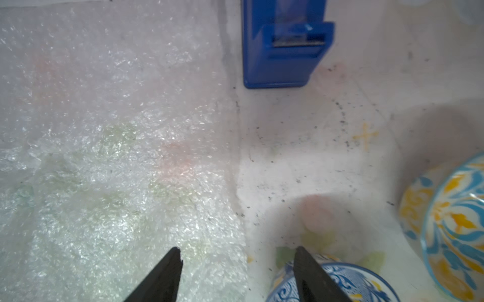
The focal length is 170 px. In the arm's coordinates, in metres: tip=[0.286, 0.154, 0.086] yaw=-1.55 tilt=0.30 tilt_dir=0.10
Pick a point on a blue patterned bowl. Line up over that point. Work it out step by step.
Blue patterned bowl: pixel (354, 285)
Going straight down, the gripper lands at: (241, 193)
Gap right in the image ~ 0.095 m
Gap up in the image ~ -0.055 m
Image right, in the arm's axes = (cos(yaw), sin(yaw)) = (cos(-1.55), sin(-1.55)) = (0.021, -1.000)
Image up, in the arm's axes = (-sin(yaw), cos(yaw)) = (1.000, 0.021)
Move = gap right * image right + gap up * image up = 0.095 * (0.021, -1.000) + (-0.055) * (1.000, 0.021) = (-0.053, -0.096) m
Target = tip + move = (0.286, 0.154) + (-0.053, -0.096) = (0.233, 0.058) m
Distance to move = sqrt((-0.053)**2 + (-0.096)**2) = 0.110 m
Lined up before moving (within 0.02 m)? 0.110 >= 0.02, so no
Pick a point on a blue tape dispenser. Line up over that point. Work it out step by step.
Blue tape dispenser: pixel (285, 44)
Going straight down, the gripper lands at: (241, 193)
Gap right in the image ~ 0.025 m
Gap up in the image ~ 0.108 m
Image right, in the arm's axes = (cos(yaw), sin(yaw)) = (cos(-1.55), sin(-1.55)) = (0.021, -1.000)
Image up, in the arm's axes = (-sin(yaw), cos(yaw)) = (1.000, 0.021)
Move = gap right * image right + gap up * image up = 0.025 * (0.021, -1.000) + 0.108 * (1.000, 0.021) = (0.109, -0.023) m
Target = tip + move = (0.286, 0.154) + (0.109, -0.023) = (0.395, 0.131) m
Distance to move = sqrt(0.109**2 + (-0.023)**2) = 0.111 m
Lined up before moving (within 0.02 m)? 0.111 >= 0.02, so no
